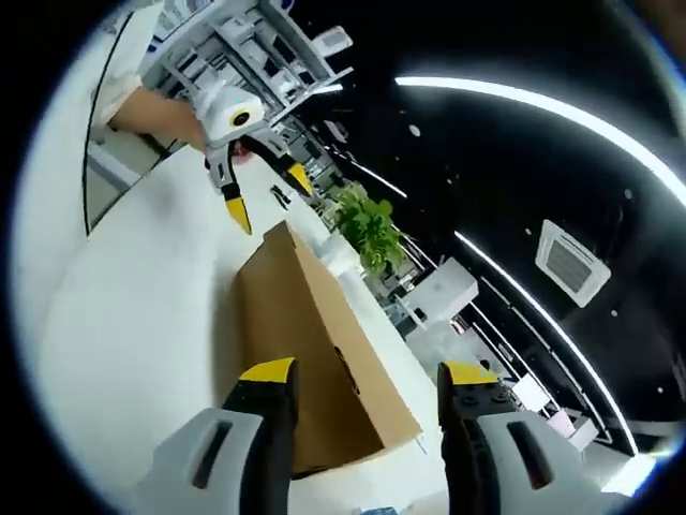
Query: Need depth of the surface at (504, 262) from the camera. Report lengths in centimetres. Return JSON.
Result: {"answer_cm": 335}
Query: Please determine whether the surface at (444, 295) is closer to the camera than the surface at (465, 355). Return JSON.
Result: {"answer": false}
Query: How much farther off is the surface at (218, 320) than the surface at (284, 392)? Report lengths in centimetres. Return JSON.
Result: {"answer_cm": 13}
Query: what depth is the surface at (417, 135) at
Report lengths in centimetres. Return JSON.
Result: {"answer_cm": 308}
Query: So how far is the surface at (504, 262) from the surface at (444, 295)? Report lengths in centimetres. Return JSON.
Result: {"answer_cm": 223}
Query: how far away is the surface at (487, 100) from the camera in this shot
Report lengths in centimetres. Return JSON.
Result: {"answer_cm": 155}
